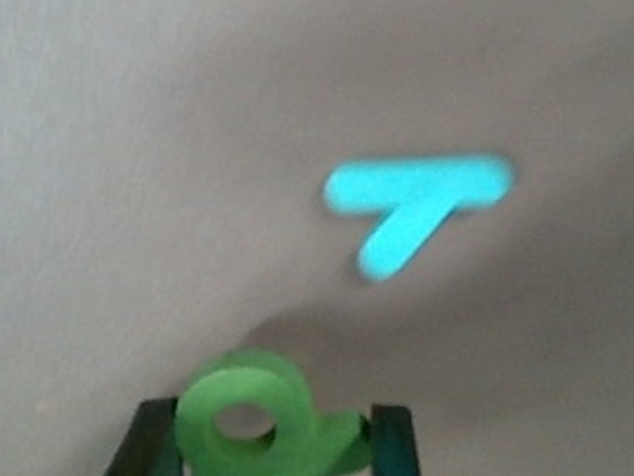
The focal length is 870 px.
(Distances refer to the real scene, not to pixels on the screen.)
What's the spatial distance between the spot at [84, 232] and the spot at [176, 167]? Tell me briefly.
=> The distance is about 24 millimeters.
Distance of the spot at [32, 158] from the lens? Tell me briefly.
=> 178 millimeters.
How far into the scene is the spot at [176, 167], counting from the camera? Tell me briefly.
=> Its depth is about 178 millimeters.
